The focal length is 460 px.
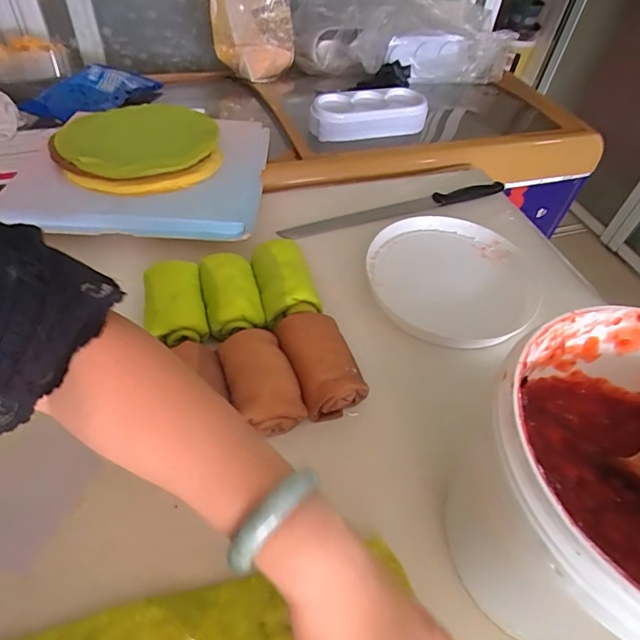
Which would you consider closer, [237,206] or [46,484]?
[46,484]

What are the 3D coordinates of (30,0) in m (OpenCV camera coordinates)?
(-0.598, -0.660, 0.949)

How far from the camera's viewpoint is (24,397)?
0.27m

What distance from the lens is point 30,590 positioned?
1.168 feet

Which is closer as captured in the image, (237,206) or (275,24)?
(237,206)

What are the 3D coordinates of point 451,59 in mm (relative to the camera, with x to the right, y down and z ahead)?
(299, -593, 1044)

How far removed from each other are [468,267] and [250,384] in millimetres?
369

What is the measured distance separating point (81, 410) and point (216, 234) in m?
0.33

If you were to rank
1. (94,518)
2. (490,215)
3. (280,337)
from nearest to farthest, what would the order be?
(94,518) < (280,337) < (490,215)

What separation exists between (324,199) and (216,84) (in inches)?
22.20

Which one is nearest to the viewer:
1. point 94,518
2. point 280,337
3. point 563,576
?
point 563,576

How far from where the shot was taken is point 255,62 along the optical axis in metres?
1.02

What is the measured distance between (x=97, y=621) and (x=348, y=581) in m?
0.20

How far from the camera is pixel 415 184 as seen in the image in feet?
2.46

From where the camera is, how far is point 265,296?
501 mm

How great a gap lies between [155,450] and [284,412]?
15.2cm

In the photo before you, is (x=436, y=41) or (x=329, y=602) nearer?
(x=329, y=602)

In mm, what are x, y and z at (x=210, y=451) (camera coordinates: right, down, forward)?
(-64, 77, 268)

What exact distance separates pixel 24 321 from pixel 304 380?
24.4 centimetres

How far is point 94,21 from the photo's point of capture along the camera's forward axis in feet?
3.39

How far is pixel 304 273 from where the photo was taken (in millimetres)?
514

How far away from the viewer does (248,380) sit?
0.42m

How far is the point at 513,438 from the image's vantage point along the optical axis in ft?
0.83
